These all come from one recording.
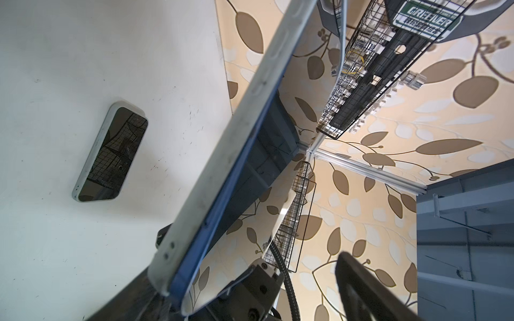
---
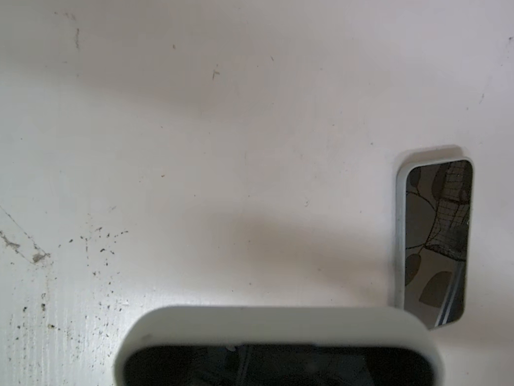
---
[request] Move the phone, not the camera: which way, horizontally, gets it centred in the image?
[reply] Left
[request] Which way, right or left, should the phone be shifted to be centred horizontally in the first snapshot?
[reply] Right
